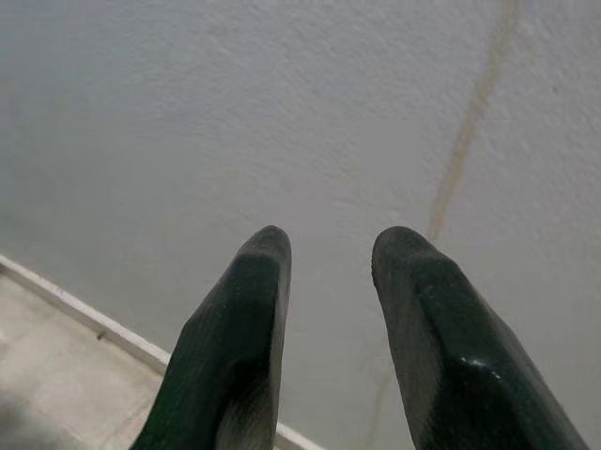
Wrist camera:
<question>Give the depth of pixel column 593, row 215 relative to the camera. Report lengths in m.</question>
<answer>~0.198 meters</answer>
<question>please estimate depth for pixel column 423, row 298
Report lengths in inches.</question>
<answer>~2.6 inches</answer>
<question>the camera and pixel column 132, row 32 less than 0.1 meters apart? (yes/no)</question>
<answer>no</answer>
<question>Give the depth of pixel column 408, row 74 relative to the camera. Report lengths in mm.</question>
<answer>~202 millimeters</answer>
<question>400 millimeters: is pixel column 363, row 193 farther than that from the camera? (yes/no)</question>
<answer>no</answer>
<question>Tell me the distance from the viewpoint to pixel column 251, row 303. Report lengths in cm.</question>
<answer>~6.4 centimeters</answer>
